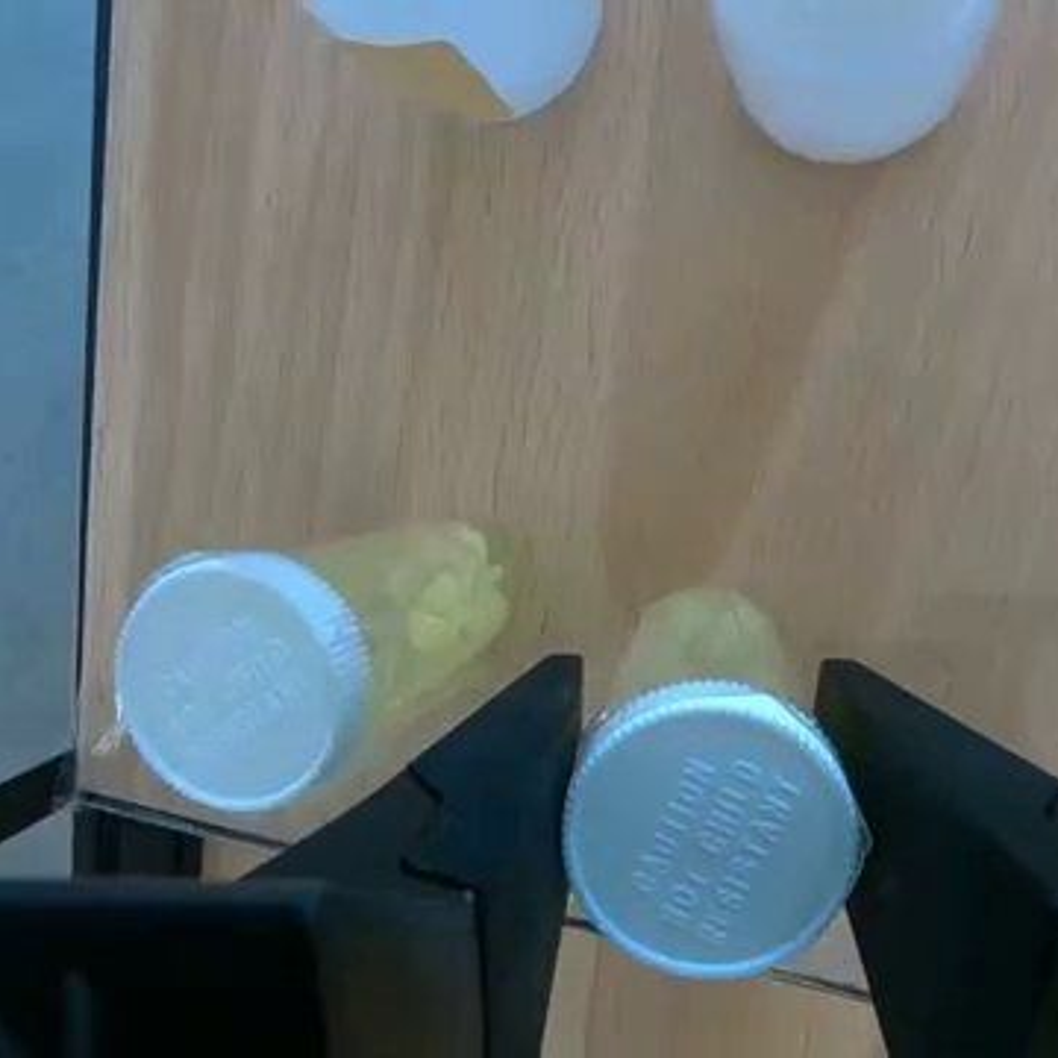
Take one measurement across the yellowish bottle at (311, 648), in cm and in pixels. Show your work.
Real span ≈ 2.3 cm
Opposite edges: (300, 554), (328, 776)
Span in the image = √((328 - 300)² + (776 - 554)²) = 224 px
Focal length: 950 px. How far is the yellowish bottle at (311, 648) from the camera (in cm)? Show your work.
Distance = focal length · real span / span in the image = 950 · 2.3 / 224 = 9.8 cm
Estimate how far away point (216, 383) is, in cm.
15.8
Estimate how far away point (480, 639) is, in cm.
14.3
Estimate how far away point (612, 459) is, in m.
0.146
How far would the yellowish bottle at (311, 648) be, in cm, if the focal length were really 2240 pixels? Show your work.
Distance = focal length · real span / span in the image = 2240 · 2.3 / 224 = 23.0 cm
